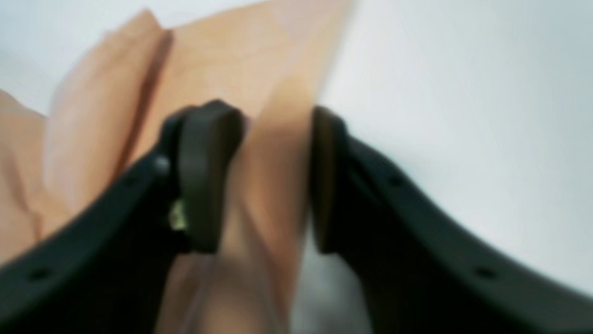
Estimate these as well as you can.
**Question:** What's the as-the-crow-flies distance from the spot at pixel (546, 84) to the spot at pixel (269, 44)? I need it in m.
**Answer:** 0.092

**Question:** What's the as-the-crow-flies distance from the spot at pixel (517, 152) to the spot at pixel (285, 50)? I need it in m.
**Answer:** 0.083

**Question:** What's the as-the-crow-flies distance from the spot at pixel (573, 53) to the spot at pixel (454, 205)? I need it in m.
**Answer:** 0.062

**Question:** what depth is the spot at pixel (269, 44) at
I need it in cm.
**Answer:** 12.3

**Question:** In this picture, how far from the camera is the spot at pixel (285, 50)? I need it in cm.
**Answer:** 12.2

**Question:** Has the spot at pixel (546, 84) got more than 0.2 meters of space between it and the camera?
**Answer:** no

